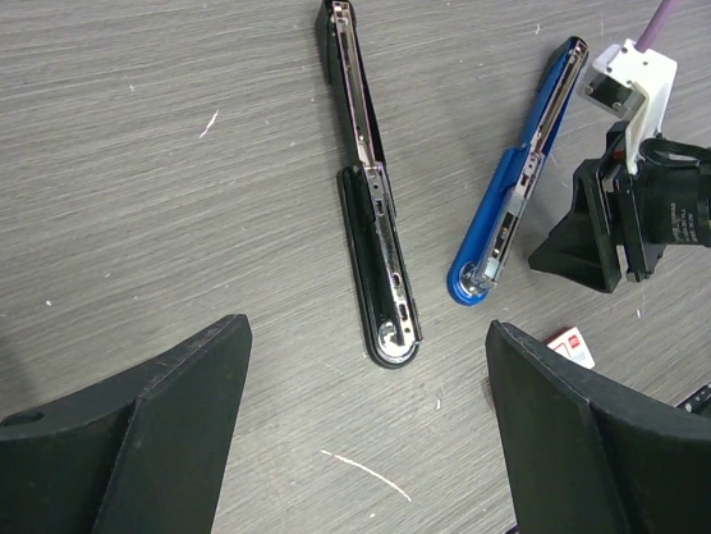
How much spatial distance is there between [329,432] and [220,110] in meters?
0.25

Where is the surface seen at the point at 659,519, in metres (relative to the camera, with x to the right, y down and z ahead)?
(0.038, 0.031, 0.060)

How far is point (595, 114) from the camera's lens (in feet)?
1.65

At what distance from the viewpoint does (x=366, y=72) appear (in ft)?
1.38

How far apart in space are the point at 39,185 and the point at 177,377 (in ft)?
0.95

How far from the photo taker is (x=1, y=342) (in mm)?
302

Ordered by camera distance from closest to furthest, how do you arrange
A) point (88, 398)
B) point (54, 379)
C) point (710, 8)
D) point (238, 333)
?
point (88, 398)
point (238, 333)
point (54, 379)
point (710, 8)

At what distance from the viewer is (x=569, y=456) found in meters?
0.09

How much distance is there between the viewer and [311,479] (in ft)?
1.13

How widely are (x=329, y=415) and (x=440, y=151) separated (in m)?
0.24

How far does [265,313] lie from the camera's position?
35.6 cm

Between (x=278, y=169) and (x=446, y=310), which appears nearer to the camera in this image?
(x=278, y=169)

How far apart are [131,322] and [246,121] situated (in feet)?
0.54

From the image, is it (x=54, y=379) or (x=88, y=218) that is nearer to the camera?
(x=54, y=379)

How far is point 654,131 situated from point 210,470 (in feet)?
1.14

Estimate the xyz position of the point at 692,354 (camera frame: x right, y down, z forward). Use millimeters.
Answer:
(340, 88, 489)

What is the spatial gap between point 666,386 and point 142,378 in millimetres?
515

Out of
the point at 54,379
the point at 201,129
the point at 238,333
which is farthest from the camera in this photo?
the point at 201,129

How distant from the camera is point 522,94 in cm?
47.3

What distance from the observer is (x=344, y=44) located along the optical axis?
15.09 inches

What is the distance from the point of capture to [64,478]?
6.1 cm

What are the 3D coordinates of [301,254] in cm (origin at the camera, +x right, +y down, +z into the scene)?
(-4.0, -0.9, 37.3)
